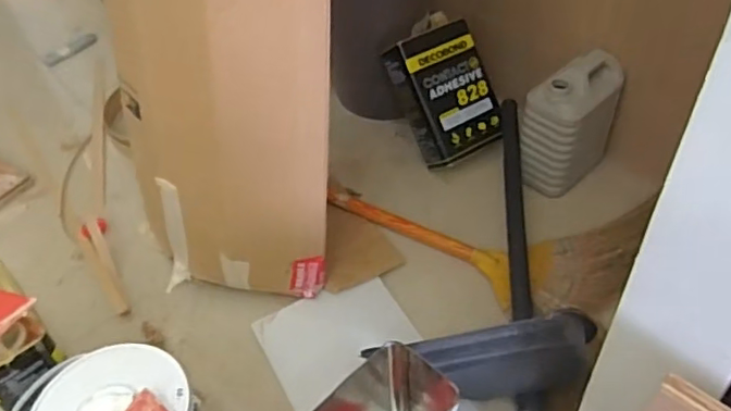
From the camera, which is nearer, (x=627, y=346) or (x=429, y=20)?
(x=627, y=346)

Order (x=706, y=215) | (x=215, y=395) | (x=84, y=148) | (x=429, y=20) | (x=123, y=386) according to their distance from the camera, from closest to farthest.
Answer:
1. (x=706, y=215)
2. (x=123, y=386)
3. (x=215, y=395)
4. (x=429, y=20)
5. (x=84, y=148)

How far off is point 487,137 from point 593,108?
0.666ft

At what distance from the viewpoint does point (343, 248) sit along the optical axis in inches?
43.10

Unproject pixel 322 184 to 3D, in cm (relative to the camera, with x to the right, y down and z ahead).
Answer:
(-6.1, -3.1, 92.0)

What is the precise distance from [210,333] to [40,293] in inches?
12.96

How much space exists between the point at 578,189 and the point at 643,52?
10.42 inches

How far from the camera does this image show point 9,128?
4.667 feet

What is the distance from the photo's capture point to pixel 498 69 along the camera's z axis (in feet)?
4.59

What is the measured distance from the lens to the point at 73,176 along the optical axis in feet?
4.30

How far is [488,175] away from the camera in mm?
1189

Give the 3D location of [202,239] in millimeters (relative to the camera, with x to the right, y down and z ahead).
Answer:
(-252, 53, 1008)

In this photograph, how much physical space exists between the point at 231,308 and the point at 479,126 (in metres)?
0.56

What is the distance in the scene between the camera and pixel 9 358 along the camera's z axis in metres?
0.75

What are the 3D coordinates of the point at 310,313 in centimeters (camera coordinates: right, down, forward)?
(-8.6, 17.1, 102.4)

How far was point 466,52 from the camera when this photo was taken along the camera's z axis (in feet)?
3.91

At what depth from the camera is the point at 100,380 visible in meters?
0.74

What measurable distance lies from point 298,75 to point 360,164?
0.47 metres

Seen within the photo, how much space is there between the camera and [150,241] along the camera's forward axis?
1.16 meters

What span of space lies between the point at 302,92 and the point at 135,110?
1.004 ft

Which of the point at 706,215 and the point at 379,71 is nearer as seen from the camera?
the point at 706,215

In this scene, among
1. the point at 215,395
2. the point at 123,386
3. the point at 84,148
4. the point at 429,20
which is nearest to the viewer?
the point at 123,386

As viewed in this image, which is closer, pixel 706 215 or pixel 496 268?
pixel 706 215
